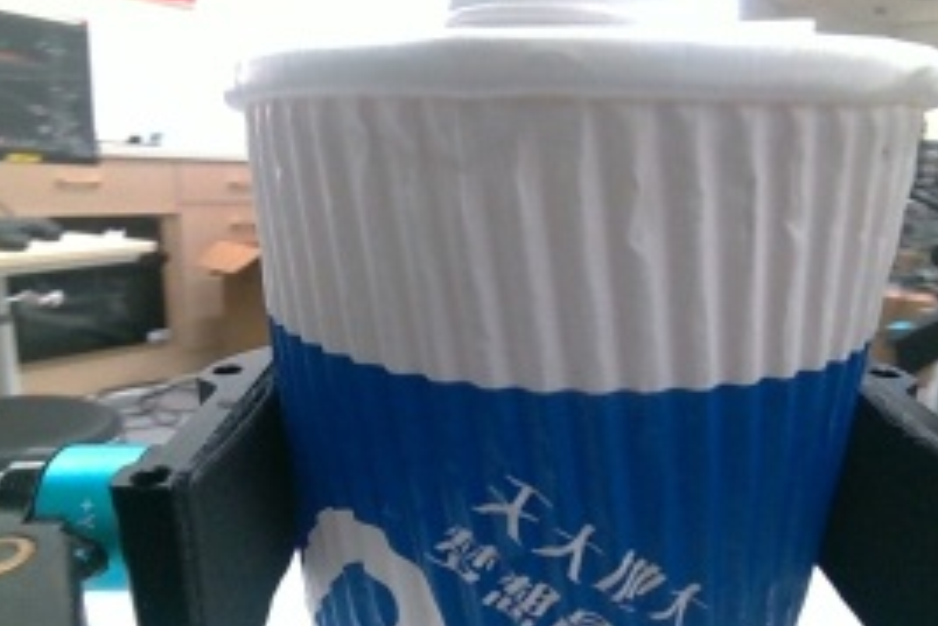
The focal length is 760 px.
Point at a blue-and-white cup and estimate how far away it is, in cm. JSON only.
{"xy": [575, 323], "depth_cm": 6.0}
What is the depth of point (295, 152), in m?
0.065
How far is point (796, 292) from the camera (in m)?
0.063
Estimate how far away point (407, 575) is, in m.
0.074
